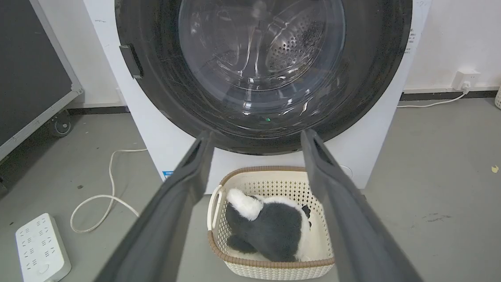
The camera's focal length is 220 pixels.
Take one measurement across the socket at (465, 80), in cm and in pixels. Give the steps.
Actual span ~ 10.8 cm
Edge pixels: (454, 76), (475, 84)
Apparent span = sqrt((475 - 454)**2 + (84 - 76)**2) = 22 px
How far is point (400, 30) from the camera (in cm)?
34.0
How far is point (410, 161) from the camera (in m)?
0.77
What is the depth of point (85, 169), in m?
0.83
